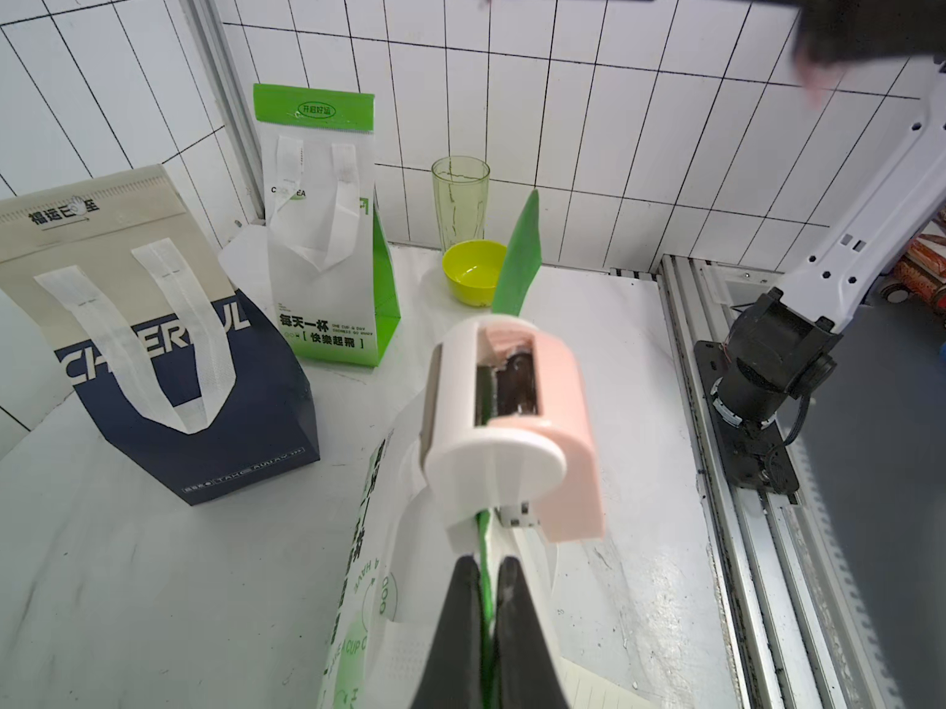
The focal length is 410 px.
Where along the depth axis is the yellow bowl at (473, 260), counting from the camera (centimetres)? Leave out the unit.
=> 63.1
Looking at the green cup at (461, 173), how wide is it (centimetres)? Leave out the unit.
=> 7.5
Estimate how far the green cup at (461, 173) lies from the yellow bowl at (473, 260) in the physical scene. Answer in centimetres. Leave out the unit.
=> 11.9
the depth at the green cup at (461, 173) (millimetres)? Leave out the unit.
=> 609
